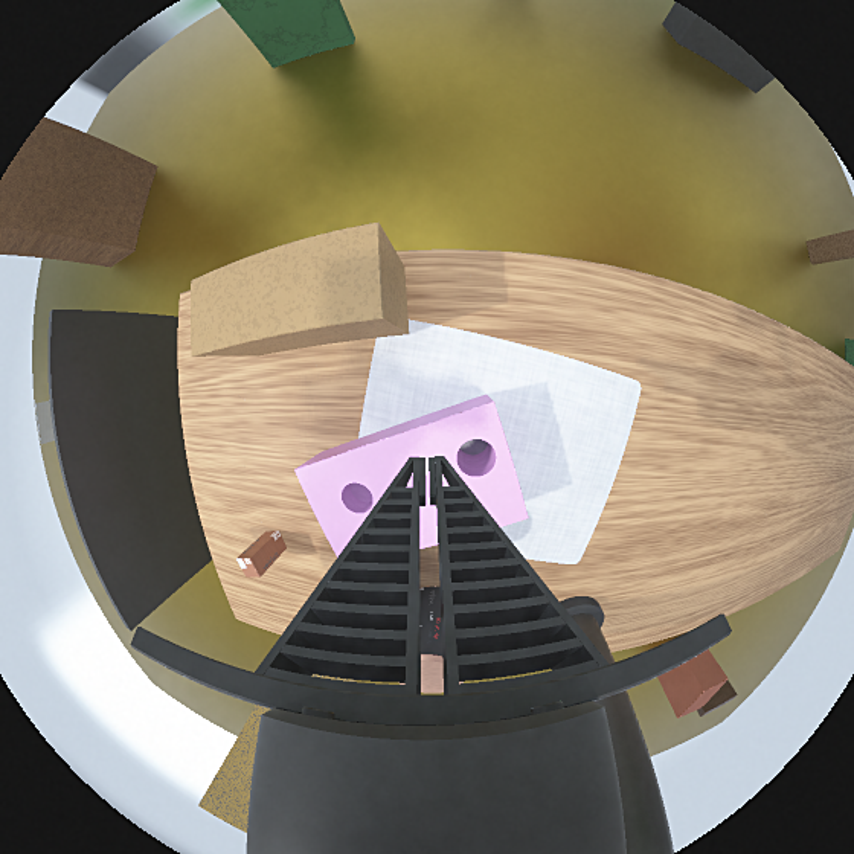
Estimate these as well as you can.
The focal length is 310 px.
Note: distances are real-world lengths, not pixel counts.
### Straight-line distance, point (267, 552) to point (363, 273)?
~0.31 meters

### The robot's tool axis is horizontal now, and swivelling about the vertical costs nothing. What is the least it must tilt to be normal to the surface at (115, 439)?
~0°

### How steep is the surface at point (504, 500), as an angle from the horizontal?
~0°

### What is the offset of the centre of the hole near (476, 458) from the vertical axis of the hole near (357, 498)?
~0.10 meters

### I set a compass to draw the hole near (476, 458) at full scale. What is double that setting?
~0.03 meters

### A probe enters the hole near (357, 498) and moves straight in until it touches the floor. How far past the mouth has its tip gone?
~0.02 meters

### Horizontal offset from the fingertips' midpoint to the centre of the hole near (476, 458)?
~0.04 meters

